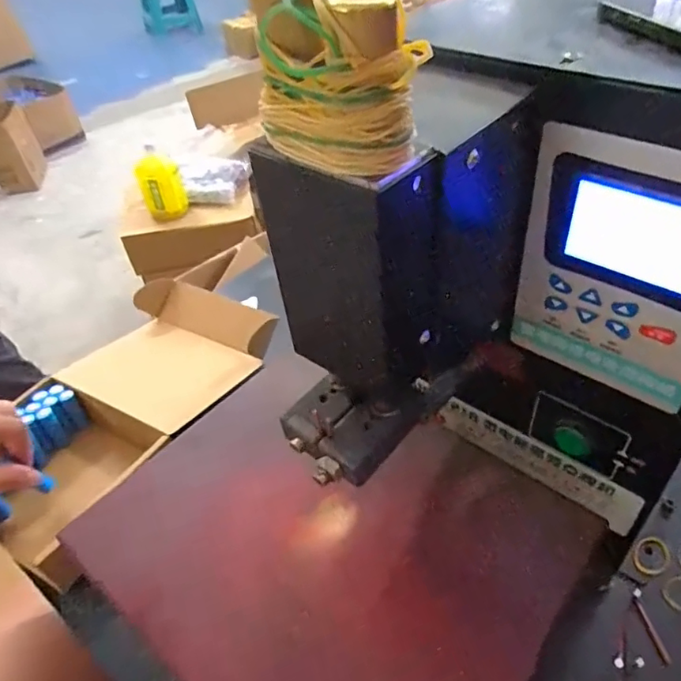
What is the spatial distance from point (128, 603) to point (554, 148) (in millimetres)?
344

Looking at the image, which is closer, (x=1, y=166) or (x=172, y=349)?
(x=172, y=349)

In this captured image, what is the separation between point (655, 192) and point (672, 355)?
9.1cm

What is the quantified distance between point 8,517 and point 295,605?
332 mm

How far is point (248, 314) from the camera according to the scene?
633mm

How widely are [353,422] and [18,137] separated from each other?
2.577 m

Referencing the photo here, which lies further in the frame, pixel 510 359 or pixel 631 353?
pixel 510 359

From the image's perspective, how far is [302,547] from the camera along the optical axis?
0.345 metres

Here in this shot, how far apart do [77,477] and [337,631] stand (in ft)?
1.123

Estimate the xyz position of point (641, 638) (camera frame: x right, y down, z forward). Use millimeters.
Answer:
(226, 222, 394)

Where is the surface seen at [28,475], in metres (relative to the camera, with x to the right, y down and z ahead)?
(-0.260, 0.113, 0.493)

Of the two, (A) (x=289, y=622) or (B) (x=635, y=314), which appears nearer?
(B) (x=635, y=314)

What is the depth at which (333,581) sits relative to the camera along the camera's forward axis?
12.91 inches

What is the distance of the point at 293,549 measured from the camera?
34.5 cm

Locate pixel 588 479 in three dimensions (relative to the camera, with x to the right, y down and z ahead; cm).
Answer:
(18.2, 10.1, 38.3)

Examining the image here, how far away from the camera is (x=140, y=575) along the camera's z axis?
34.8 centimetres

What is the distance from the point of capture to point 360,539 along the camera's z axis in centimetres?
34.5

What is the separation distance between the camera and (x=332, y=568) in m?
0.334

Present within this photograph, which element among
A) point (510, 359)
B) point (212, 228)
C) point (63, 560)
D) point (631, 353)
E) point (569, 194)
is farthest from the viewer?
point (212, 228)

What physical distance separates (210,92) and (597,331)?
5.821 ft

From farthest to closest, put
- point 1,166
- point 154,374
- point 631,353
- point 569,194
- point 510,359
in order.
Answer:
point 1,166 → point 154,374 → point 510,359 → point 631,353 → point 569,194

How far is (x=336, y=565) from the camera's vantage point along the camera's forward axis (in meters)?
0.335

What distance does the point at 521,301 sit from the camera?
326 millimetres
